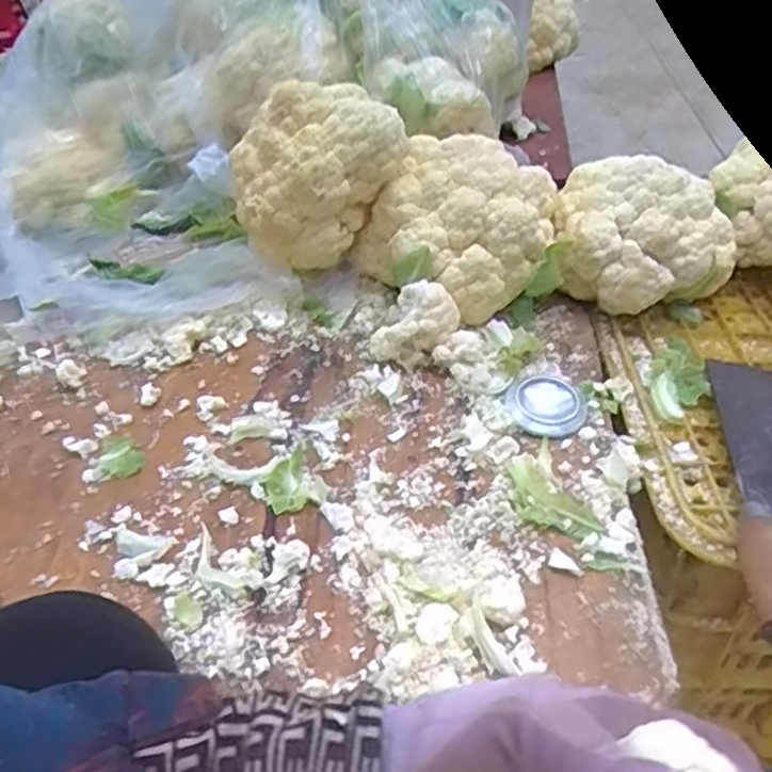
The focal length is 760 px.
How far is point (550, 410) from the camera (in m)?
0.60
